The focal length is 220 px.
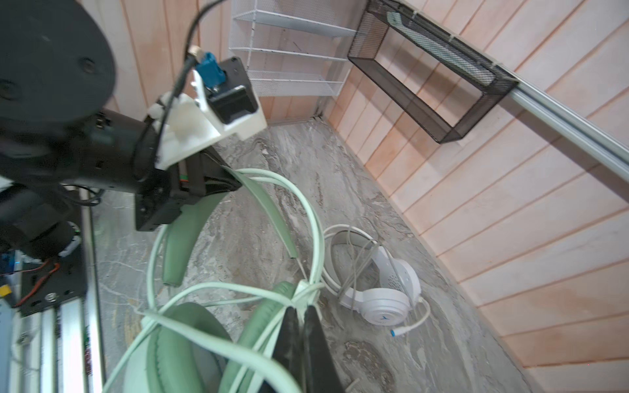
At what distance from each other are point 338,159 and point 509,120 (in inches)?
16.52

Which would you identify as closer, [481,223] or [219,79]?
[219,79]

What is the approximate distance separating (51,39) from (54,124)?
0.100 ft

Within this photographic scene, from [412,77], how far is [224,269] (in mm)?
659

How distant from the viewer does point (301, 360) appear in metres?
0.07

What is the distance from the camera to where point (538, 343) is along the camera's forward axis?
0.50m

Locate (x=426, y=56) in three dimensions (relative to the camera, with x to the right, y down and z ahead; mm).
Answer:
(331, -329, 568)

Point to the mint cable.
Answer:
(319,231)

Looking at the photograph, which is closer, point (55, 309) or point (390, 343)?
point (55, 309)

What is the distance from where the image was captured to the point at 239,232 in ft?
1.59

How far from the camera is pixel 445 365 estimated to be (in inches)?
17.69

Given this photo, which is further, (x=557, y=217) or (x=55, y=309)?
(x=557, y=217)

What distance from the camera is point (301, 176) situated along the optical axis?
64.1cm

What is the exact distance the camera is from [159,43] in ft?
1.66

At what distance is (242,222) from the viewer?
500mm

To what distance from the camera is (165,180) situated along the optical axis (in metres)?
0.17

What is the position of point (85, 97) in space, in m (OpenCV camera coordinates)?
(-0.090, -0.037, 0.092)

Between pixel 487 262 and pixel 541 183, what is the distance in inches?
8.15
